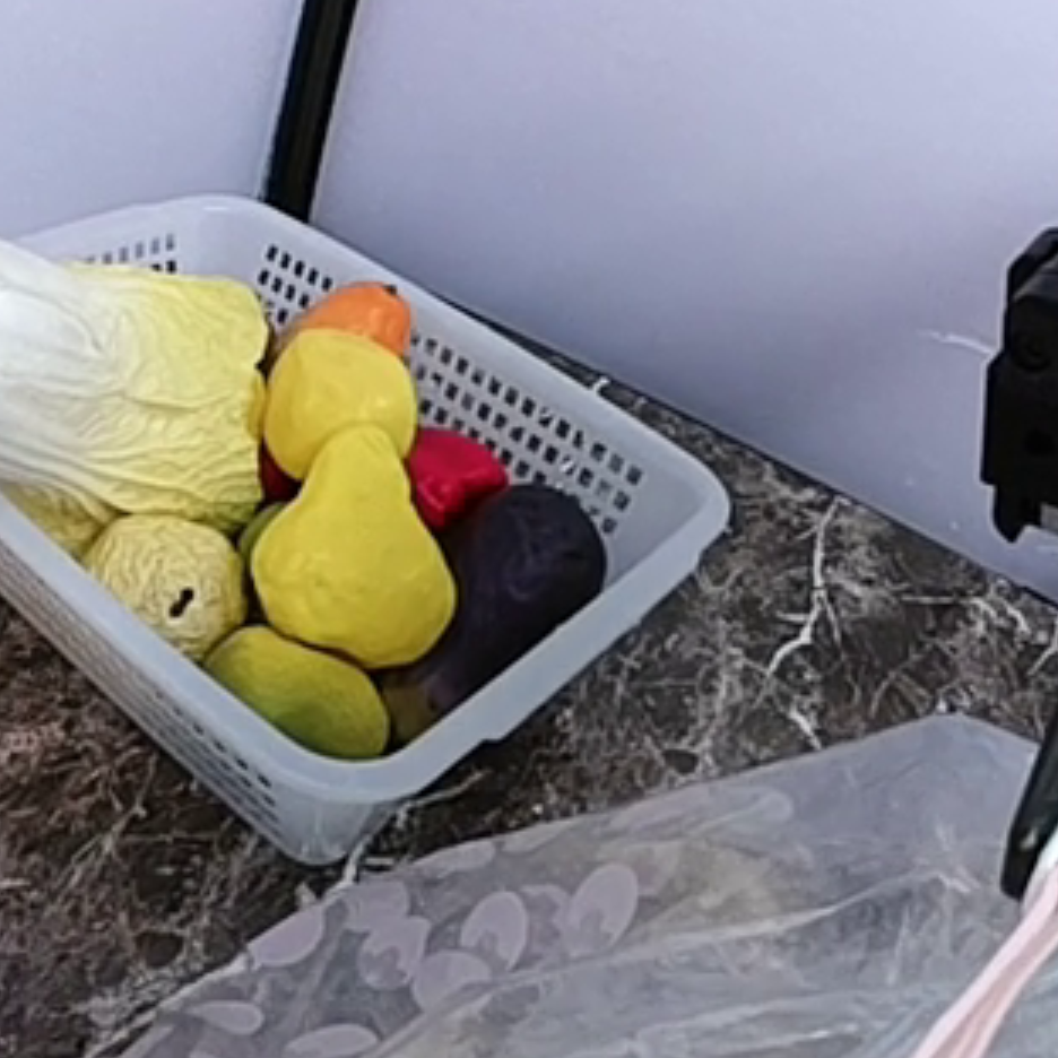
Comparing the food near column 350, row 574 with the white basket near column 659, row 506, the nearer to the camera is the food.
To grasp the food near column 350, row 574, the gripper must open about 6 cm.
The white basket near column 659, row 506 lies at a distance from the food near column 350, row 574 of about 17 cm.
